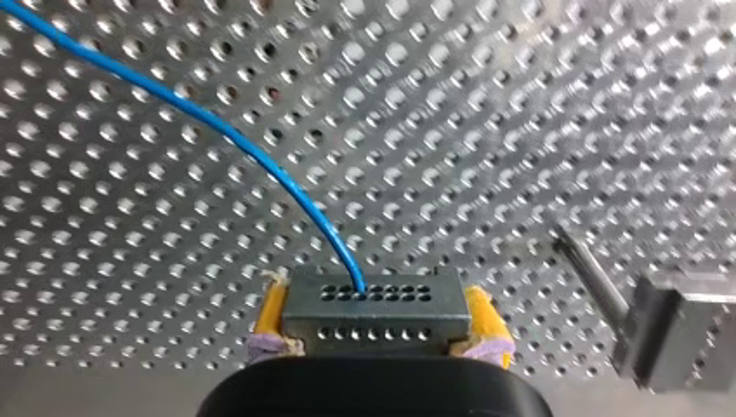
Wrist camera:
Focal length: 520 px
Input: How far is point 4,42 from where the picture was taken? Reply in plain English.
Output: In camera coordinates, point 4,42 has a depth of 24 centimetres.
Input: depth of point 89,334
Reply in plain English.
Output: From where the picture was taken, point 89,334 is about 32 centimetres away.
Input: Okay, how far behind point 434,89 does point 591,247 sit? Reply in plain English.
Output: Compared with point 434,89, point 591,247 is farther from the lens by 4 centimetres.
Input: What distance is point 92,190 from the camera at? Reply in plain English.
Output: Point 92,190 has a depth from the camera of 27 centimetres.
Input: Determine whether point 39,303 is positioned farther from the camera than point 131,33. Reply YES or NO.
Output: YES
Input: For the log: distance between point 39,303 and point 92,190? Reply in plain English.
Output: Straight-line distance, point 39,303 to point 92,190: 9 centimetres.
Input: How far do you reckon point 591,247 is from point 89,334? Reply in plain English.
Output: The segment joining point 591,247 and point 89,334 has a length of 30 centimetres.
